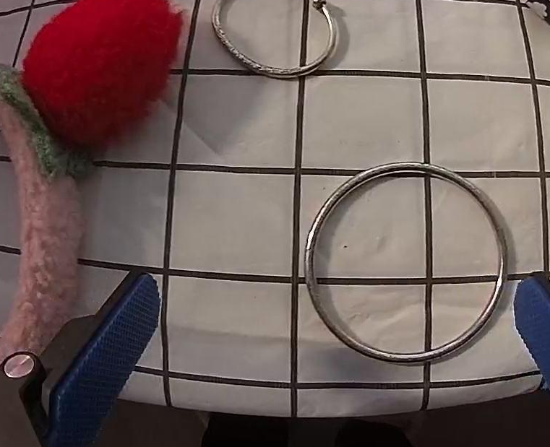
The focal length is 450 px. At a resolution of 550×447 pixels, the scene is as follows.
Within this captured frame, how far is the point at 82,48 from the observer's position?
0.135 m

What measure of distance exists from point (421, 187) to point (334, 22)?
75mm

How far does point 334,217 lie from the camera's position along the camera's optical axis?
0.156 m

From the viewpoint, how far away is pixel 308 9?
0.165 m

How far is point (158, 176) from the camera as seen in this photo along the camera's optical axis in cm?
16.5

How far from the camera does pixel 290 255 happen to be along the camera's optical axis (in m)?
0.156

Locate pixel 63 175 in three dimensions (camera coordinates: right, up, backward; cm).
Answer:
(-7.7, 1.4, -14.8)

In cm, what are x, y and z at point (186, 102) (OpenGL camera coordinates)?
(-3.5, 4.6, -16.7)

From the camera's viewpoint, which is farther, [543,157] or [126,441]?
[126,441]

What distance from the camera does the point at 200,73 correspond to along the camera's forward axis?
16.7 centimetres

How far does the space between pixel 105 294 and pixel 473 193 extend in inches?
5.58

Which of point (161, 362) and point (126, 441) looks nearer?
point (161, 362)

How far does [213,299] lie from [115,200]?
5.3 cm

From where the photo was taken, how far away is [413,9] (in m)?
0.160

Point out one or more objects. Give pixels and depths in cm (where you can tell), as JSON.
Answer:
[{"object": "thinner clasped bangle", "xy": [276, 27]}, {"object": "large smooth metal bangle", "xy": [406, 262]}, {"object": "grid-checked cloth", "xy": [482, 42], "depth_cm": 15.5}]

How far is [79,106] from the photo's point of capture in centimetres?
13.9

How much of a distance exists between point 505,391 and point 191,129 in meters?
0.154

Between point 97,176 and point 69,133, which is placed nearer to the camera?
point 69,133
